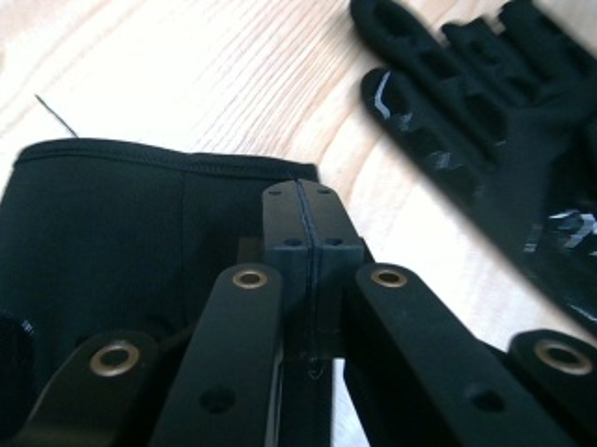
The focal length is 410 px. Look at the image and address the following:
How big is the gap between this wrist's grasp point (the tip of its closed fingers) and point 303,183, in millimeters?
15

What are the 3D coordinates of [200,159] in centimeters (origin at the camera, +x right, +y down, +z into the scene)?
(-3.1, -2.0, 12.4)

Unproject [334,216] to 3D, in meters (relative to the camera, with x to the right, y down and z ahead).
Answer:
(0.008, -0.002, 0.095)

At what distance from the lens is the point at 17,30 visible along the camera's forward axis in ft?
0.441

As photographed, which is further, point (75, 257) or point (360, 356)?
point (75, 257)

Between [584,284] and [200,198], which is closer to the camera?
[200,198]

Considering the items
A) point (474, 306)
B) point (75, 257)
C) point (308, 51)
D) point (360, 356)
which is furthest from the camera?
point (308, 51)

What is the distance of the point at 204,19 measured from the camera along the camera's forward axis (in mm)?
152

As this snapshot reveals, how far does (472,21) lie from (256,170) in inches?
4.67

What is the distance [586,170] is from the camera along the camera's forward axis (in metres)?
0.149

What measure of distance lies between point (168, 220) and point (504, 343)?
11.2cm

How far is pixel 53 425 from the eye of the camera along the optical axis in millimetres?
46

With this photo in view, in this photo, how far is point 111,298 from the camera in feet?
0.325

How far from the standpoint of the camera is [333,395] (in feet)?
0.336

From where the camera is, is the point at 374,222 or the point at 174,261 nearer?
the point at 174,261

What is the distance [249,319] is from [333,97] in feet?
0.361

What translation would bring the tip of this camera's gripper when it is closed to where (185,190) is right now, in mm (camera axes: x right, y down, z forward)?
(-35, -12, 4)

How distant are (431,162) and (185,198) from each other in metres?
0.085

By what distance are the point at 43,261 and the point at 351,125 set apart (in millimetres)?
109

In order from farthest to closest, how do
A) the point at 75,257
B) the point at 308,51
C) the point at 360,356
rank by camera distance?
the point at 308,51 → the point at 75,257 → the point at 360,356

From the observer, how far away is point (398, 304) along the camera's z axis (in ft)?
0.228

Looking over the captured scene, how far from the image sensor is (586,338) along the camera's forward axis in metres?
0.143

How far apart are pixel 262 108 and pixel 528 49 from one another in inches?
4.31

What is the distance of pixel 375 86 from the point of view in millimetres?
149

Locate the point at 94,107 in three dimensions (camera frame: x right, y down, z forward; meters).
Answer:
(-0.069, -0.039, 0.131)

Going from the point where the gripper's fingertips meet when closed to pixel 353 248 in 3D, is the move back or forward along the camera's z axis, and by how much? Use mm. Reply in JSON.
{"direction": "back", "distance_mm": 28}

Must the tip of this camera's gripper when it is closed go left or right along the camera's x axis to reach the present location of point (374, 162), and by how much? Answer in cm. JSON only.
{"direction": "right", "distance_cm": 2.5}
